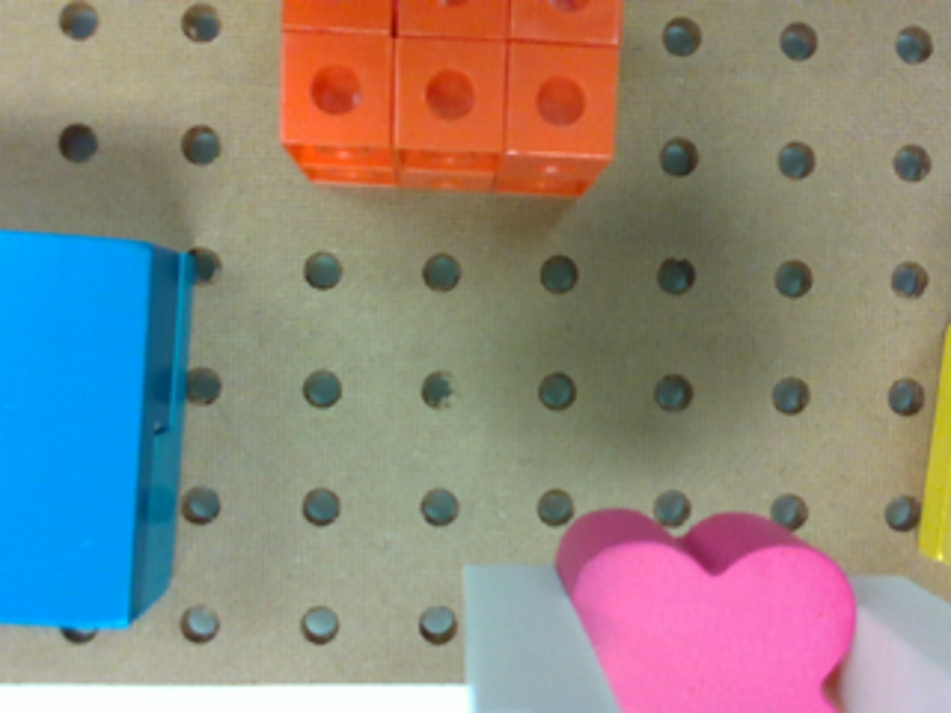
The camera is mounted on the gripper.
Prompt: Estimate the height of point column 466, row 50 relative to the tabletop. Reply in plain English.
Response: Measured up from the tabletop, point column 466, row 50 is at 39 mm.

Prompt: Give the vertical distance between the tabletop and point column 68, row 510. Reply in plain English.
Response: Point column 68, row 510 is 30 mm above the tabletop.

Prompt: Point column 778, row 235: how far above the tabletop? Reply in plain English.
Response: Relative to the tabletop, the height of point column 778, row 235 is 0 mm.

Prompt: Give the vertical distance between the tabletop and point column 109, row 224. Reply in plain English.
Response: Measured up from the tabletop, point column 109, row 224 is at 0 mm.

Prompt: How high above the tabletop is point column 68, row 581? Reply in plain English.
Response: Relative to the tabletop, the height of point column 68, row 581 is 30 mm.

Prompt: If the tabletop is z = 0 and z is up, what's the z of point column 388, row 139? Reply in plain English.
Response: Measured up from the tabletop, point column 388, row 139 is at 39 mm.

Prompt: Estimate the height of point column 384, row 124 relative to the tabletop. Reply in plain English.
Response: Relative to the tabletop, the height of point column 384, row 124 is 39 mm.

